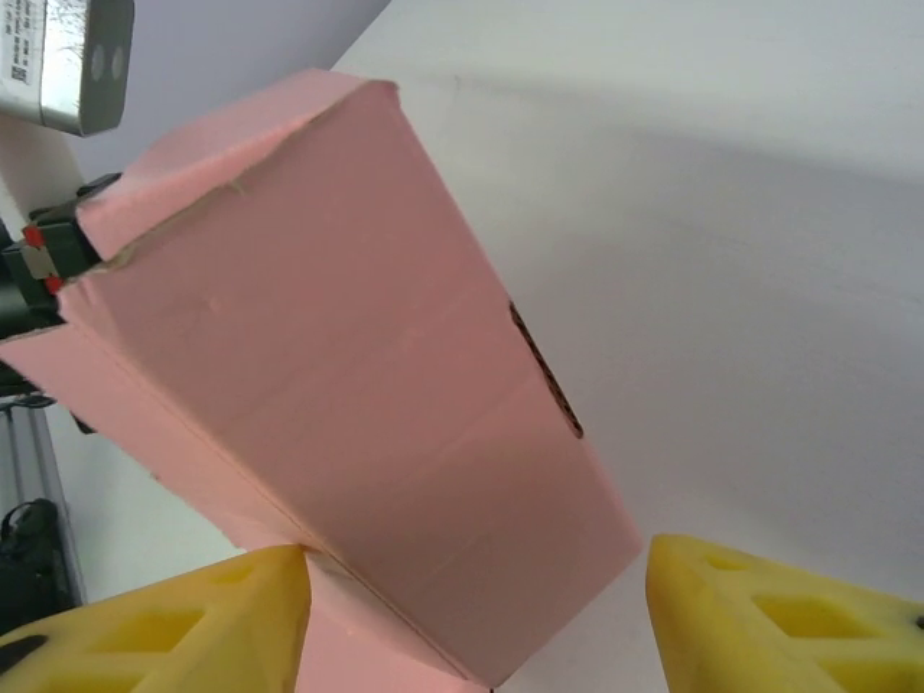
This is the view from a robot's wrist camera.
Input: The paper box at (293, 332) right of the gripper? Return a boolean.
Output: false
